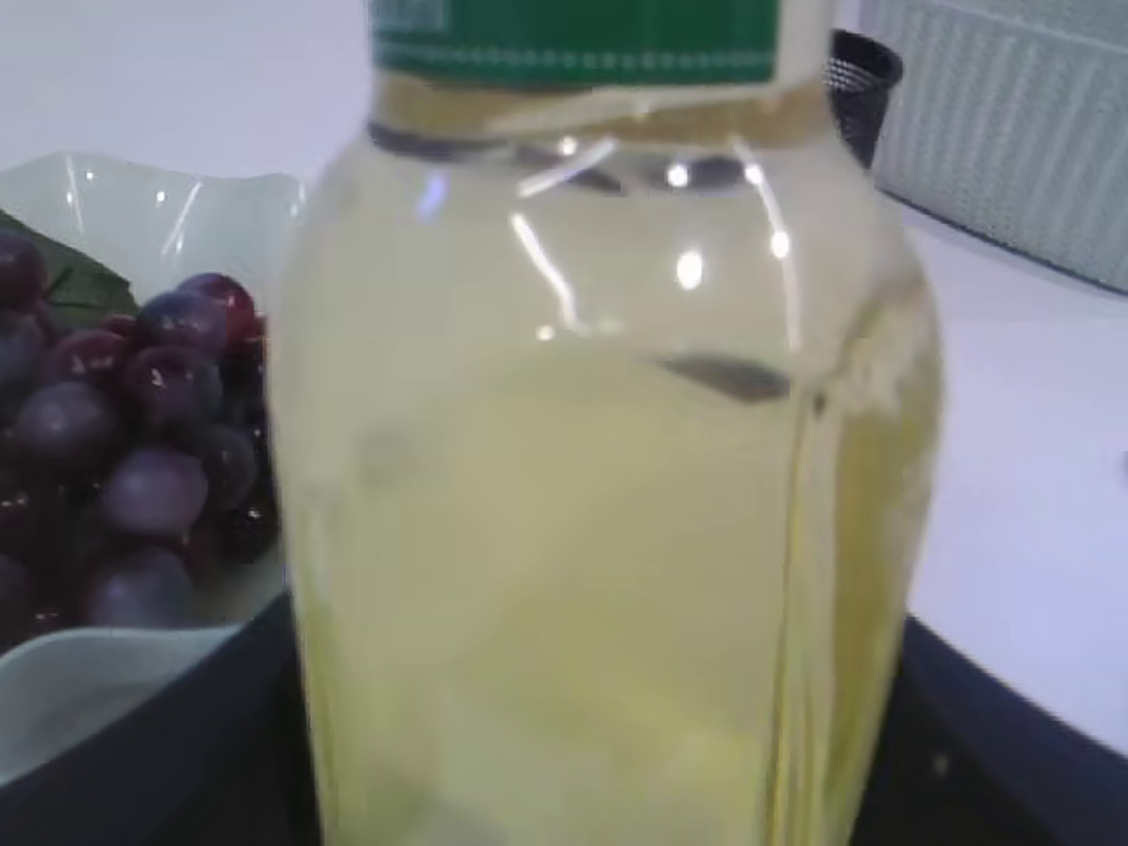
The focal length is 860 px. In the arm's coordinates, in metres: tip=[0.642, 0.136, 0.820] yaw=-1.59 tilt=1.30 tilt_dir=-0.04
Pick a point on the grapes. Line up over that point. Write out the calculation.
Grapes: at (122, 459)
Going straight down, the gripper lands: below the picture
Gap right in the picture ≈ -0.086 m
Gap up in the picture ≈ 0.048 m
Picture right, in the arm's axes = (cos(yaw), sin(yaw)) = (cos(-1.59), sin(-1.59)) = (-0.019, -1.000)
Picture up, in the arm's axes = (-sin(yaw), cos(yaw)) = (1.000, -0.019)
Move = gap right × picture right + gap up × picture up = -0.086 × (-0.019, -1.000) + 0.048 × (1.000, -0.019) = (0.050, 0.085) m
Target = tip + move = (0.642, 0.136) + (0.050, 0.085) = (0.692, 0.221) m
Distance to move = √(0.050² + 0.085²) = 0.099 m
Already lined up (within 0.02 m)? 0.099 ≥ 0.02, so no
